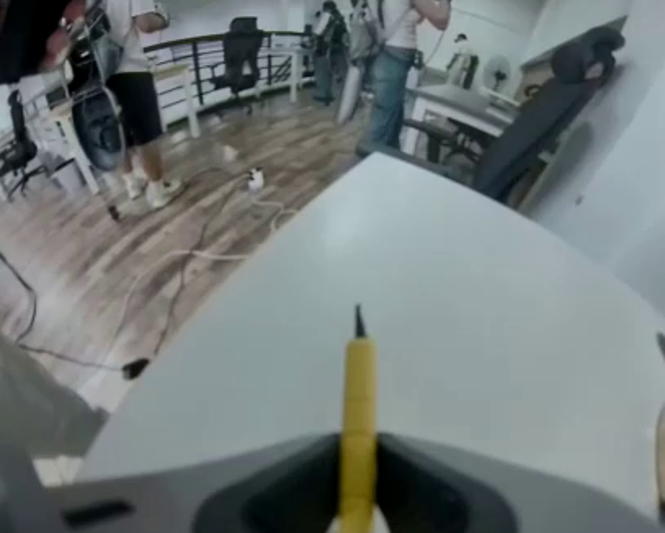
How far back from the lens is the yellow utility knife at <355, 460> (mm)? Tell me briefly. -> About 81 millimetres.
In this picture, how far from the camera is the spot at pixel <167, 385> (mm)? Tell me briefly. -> I'd estimate 122 millimetres.
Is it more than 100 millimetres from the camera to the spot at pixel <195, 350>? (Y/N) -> Y
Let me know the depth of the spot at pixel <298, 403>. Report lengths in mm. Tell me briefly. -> 120 millimetres from the camera.
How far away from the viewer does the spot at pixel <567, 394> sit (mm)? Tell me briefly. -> Somewhere near 119 millimetres.
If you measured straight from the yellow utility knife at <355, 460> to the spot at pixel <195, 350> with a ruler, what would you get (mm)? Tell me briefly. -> Just about 115 millimetres.
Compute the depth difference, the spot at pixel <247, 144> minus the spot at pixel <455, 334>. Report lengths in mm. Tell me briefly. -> By about 2195 millimetres.
